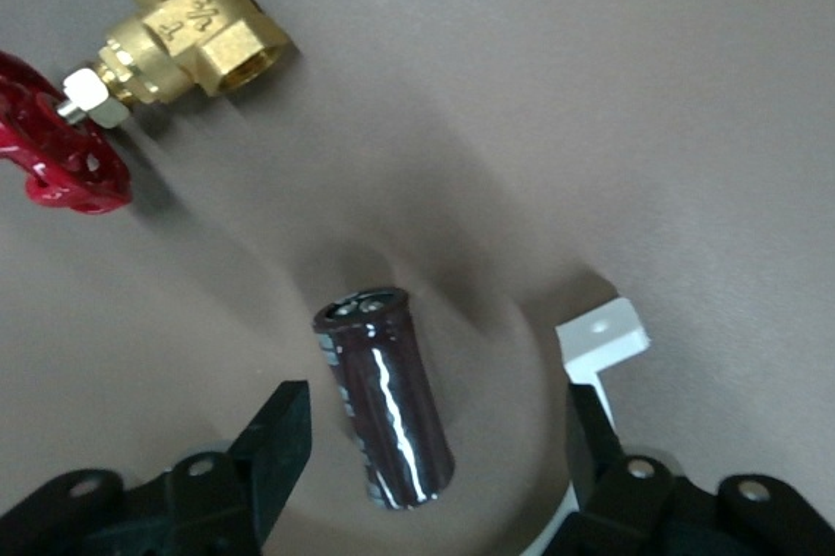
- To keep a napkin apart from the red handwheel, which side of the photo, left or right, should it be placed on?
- right
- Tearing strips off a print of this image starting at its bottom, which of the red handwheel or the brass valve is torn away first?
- the red handwheel
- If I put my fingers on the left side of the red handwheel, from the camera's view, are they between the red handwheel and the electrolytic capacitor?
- no
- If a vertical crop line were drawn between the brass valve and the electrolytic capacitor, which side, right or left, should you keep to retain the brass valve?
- left
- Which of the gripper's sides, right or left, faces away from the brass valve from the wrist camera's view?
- right
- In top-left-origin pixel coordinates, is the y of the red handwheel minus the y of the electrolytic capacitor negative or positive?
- negative
